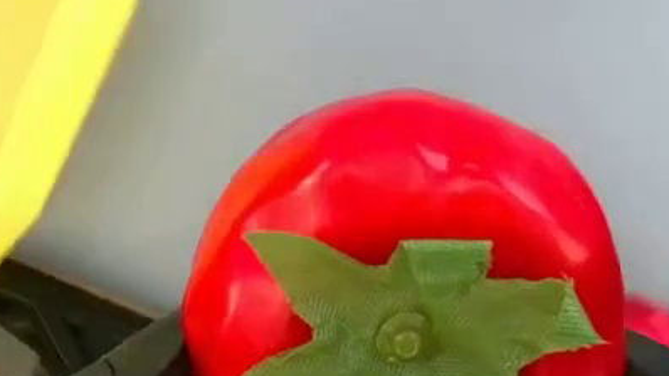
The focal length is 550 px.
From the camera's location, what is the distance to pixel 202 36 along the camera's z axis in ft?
0.606

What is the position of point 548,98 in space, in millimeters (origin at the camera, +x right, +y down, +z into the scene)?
(75, -31, 197)

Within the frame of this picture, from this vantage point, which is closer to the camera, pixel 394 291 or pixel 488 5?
pixel 394 291

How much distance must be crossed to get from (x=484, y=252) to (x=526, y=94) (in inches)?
5.77

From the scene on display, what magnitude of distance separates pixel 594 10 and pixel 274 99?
11.1 centimetres

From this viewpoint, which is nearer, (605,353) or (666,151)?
(605,353)

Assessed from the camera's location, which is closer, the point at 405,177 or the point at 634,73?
the point at 405,177

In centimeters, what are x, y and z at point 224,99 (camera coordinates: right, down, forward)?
(-3.9, -3.1, 19.2)

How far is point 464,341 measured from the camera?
6.6 centimetres

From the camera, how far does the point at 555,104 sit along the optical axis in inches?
7.78

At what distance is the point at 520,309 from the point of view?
2.57 inches

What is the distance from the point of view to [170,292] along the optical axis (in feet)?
0.702

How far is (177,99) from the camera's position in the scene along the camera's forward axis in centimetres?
19.1

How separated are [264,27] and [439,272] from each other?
0.141 m

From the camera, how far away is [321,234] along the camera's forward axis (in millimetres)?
66

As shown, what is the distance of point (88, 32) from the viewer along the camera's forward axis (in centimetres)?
14.7

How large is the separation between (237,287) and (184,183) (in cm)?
13.9

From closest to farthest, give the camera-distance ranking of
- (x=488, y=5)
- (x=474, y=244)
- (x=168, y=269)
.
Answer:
(x=474, y=244)
(x=488, y=5)
(x=168, y=269)

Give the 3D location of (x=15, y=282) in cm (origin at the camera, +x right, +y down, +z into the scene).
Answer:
(-11.9, 3.5, 19.6)

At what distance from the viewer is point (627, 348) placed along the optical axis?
0.076m

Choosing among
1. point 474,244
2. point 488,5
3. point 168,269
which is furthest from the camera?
point 168,269

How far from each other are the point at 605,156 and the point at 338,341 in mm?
173

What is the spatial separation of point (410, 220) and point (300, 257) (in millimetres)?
14
